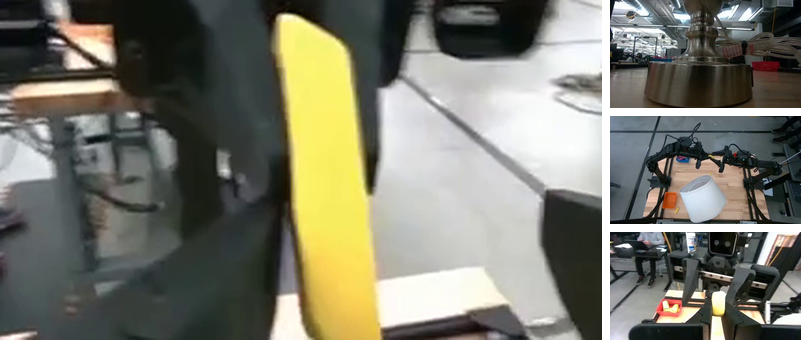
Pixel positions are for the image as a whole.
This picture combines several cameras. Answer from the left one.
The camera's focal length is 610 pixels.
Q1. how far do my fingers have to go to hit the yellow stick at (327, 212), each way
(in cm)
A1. Left by 1.6 centimeters, up by 0.5 centimeters, back by 0.7 centimeters

